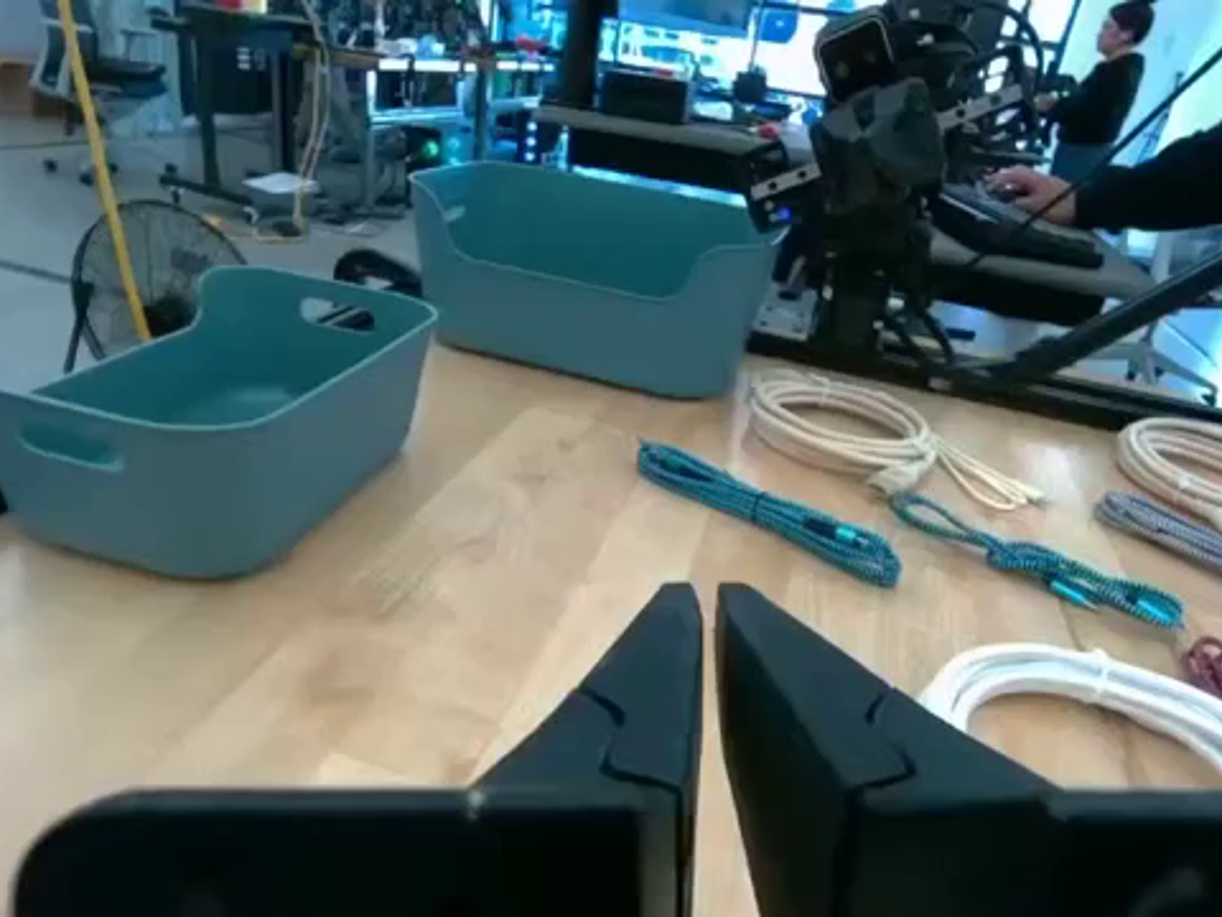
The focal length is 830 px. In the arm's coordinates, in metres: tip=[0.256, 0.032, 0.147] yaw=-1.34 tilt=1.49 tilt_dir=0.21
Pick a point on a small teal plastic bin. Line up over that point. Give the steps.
Small teal plastic bin: at (174, 459)
Where the gripper would land: below the picture
Offset right in the picture: about -0.168 m
Offset up in the picture: about 0.189 m
Picture right, in the arm's axes = (cos(yaw), sin(yaw)) = (cos(-1.34), sin(-1.34)) = (0.229, -0.973)
Picture up, in the arm's axes = (-sin(yaw), cos(yaw)) = (0.973, 0.229)
Move = offset right * picture right + offset up * picture up = -0.168 * (0.229, -0.973) + 0.189 * (0.973, 0.229) = (0.145, 0.207) m
New position = tip + move = (0.256, 0.032) + (0.145, 0.207) = (0.401, 0.239) m
Distance to move = sqrt(0.145^2 + 0.207^2) = 0.253 m
Already lined up (within 0.02 m)? 0.253 >= 0.02, so no
